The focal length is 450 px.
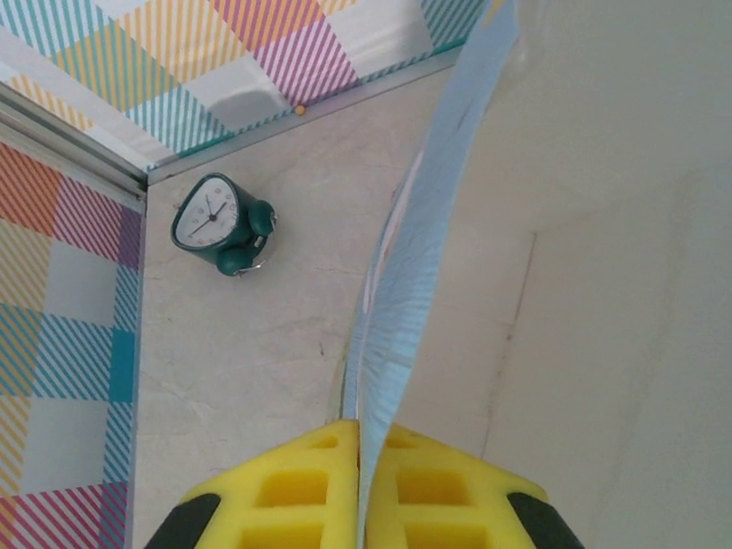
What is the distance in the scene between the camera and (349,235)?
0.442 meters

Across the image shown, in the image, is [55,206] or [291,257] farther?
[55,206]

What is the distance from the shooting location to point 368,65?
0.493 meters

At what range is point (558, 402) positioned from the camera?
24.6 centimetres

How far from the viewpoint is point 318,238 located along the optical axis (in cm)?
45.4

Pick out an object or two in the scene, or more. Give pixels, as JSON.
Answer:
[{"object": "white paper bag", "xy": [618, 286]}]

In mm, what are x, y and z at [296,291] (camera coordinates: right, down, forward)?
(-62, 15, 445)

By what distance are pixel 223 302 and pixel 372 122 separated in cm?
24.6

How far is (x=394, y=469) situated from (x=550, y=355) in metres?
0.221

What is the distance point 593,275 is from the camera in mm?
248

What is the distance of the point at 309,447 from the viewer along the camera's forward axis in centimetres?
7.7

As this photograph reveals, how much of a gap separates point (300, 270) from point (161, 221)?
0.217 meters

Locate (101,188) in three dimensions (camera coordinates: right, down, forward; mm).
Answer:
(-336, -114, 579)

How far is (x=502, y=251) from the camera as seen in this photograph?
0.312 metres

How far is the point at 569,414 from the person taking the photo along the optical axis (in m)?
0.237

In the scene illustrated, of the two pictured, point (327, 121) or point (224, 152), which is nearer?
point (327, 121)

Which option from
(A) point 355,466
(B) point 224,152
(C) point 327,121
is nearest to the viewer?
(A) point 355,466

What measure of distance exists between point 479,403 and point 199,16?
0.419 meters
